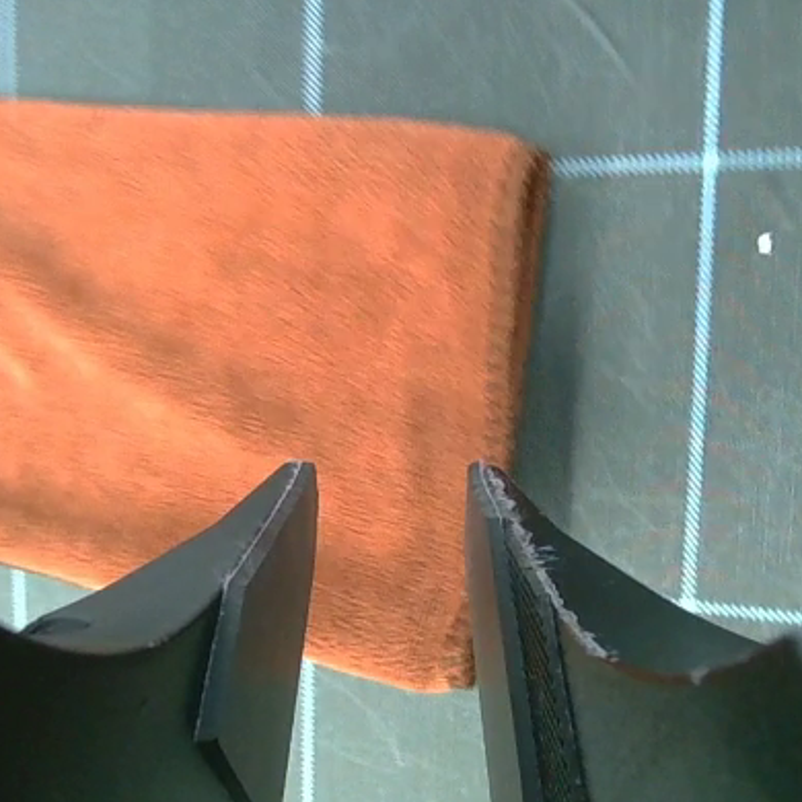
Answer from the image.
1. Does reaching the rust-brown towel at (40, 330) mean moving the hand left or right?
Left.
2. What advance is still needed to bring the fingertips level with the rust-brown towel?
8.8 centimetres.
